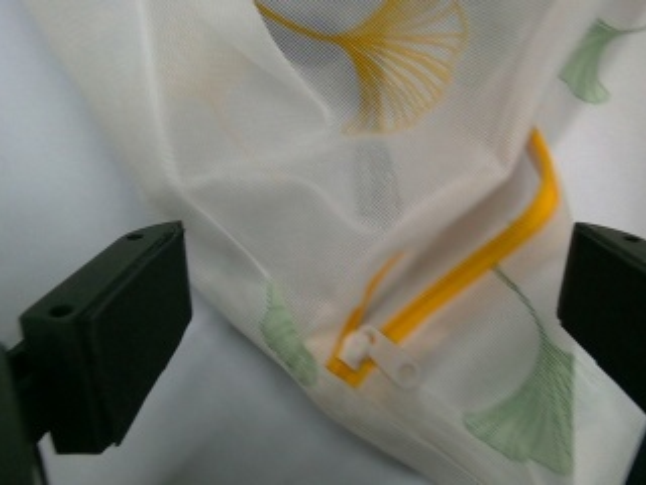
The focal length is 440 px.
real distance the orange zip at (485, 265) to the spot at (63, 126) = 12.6 cm
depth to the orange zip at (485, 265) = 12.4 cm
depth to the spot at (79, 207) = 12.3 cm
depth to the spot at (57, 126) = 12.6 cm
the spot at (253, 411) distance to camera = 11.9 cm
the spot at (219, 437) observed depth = 11.6 cm
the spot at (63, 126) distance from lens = 12.7 cm
